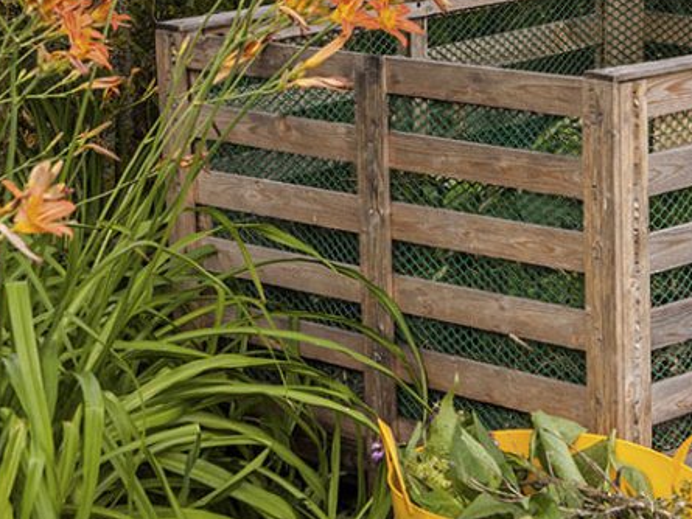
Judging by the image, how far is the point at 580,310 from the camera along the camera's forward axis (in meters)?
3.36

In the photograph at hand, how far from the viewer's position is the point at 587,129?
325 cm

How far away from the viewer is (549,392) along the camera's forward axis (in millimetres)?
3427

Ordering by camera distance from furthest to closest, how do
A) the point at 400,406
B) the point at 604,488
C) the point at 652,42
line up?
the point at 652,42 → the point at 400,406 → the point at 604,488

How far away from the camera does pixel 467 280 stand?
356 cm

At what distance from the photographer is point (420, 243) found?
11.7 ft

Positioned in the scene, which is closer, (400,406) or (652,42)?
(400,406)

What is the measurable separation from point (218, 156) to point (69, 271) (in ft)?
2.16

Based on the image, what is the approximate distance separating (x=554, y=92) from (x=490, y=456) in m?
0.62

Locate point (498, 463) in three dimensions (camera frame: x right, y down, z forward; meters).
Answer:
(0.24, 0.33, 3.17)

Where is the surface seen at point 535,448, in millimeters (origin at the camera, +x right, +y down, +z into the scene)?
(309, 307, 3220)

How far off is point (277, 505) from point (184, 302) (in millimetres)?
483

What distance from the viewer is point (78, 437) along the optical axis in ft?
10.0

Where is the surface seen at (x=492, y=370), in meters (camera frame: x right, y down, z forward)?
(0.26, 0.20, 3.52)

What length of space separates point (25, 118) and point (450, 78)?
1.30 meters

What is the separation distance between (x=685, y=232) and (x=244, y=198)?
93 centimetres

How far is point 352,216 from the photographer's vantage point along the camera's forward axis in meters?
3.69

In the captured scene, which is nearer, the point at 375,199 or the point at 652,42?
the point at 375,199

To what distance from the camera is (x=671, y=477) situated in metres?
3.23

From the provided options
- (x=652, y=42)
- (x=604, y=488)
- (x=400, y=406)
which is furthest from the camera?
(x=652, y=42)

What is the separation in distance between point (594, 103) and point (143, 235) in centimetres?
82

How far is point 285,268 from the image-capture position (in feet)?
12.6

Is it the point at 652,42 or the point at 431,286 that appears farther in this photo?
the point at 652,42
